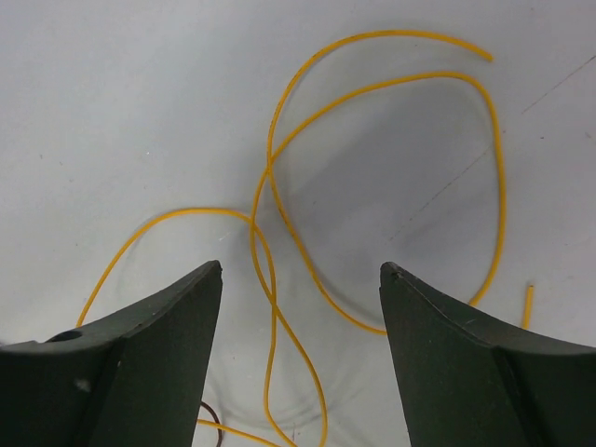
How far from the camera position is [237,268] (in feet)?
0.546

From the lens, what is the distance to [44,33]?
152 millimetres

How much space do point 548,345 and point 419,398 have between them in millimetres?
43

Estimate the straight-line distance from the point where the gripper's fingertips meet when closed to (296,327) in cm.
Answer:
3.6

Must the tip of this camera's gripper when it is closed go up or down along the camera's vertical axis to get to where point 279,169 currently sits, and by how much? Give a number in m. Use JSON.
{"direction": "up", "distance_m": 0.041}

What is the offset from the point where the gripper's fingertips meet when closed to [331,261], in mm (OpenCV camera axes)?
(14, -1, 12)

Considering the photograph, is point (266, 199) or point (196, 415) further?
point (266, 199)

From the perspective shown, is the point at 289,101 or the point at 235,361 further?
the point at 235,361

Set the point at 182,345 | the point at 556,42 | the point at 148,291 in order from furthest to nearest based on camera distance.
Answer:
1. the point at 148,291
2. the point at 556,42
3. the point at 182,345

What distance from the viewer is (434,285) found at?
0.160 metres

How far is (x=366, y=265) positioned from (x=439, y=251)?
32 mm

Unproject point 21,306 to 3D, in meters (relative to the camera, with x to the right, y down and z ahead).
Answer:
(-0.140, 0.040, 0.180)

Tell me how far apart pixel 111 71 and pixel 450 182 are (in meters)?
0.151

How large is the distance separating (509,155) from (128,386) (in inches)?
6.05

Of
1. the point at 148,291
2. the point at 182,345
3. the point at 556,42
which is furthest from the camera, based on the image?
the point at 148,291

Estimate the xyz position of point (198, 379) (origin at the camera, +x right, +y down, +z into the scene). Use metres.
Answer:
(-0.033, 0.049, 0.116)

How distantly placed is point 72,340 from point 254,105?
0.112 metres

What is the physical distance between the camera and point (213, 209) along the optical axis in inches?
6.34

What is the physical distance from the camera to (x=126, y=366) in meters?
0.069

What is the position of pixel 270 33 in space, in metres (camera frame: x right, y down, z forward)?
(-0.013, -0.078, 0.145)

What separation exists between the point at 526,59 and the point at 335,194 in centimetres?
9.1

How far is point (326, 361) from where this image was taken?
0.172 m

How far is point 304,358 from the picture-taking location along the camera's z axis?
0.566ft

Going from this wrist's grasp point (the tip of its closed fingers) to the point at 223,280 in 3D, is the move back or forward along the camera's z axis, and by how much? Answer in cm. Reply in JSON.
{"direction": "forward", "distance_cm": 1.8}

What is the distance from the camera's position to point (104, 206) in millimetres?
165

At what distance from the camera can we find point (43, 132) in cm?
16.1

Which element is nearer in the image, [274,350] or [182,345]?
[182,345]
